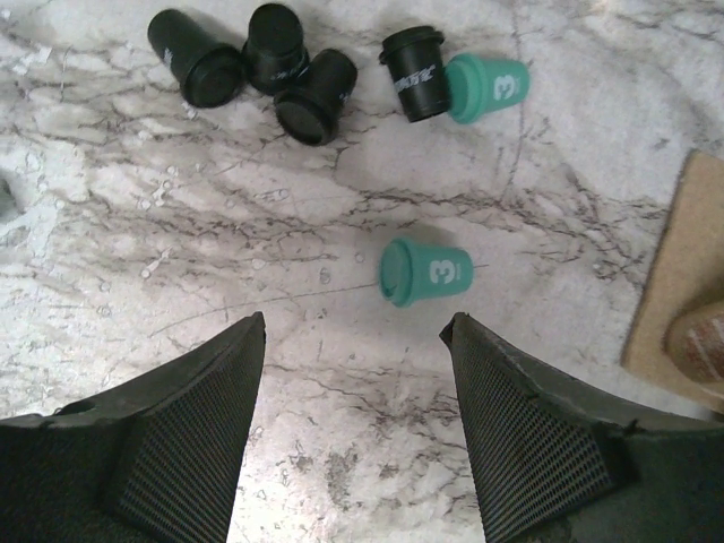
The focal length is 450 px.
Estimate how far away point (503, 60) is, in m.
0.24
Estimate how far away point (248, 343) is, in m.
0.12
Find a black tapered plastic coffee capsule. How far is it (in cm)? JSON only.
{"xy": [207, 67], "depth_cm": 20.8}
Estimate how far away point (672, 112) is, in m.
0.28
